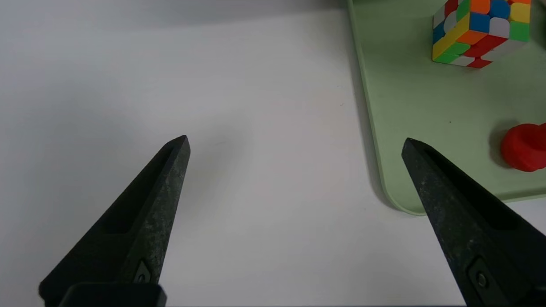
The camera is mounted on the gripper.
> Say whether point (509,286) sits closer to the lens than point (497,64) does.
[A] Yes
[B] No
A
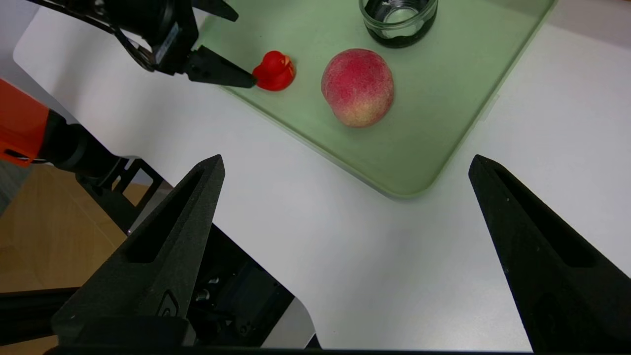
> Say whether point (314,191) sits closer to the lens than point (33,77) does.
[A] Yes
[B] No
A
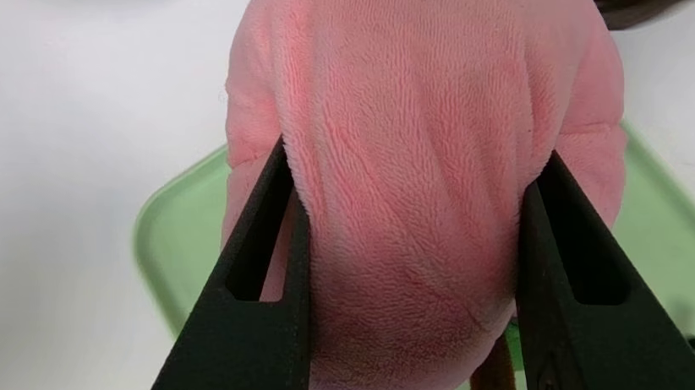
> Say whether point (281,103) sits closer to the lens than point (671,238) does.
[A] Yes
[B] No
A
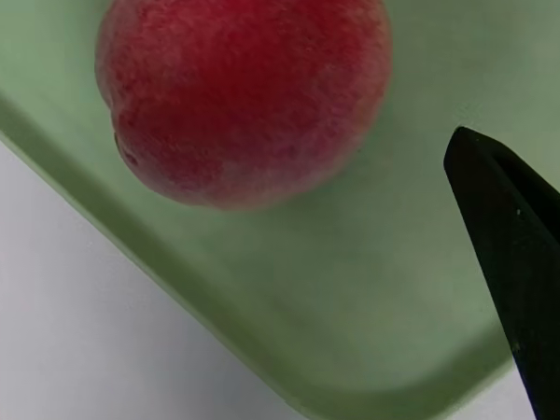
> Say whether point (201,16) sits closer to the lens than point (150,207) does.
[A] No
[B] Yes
B
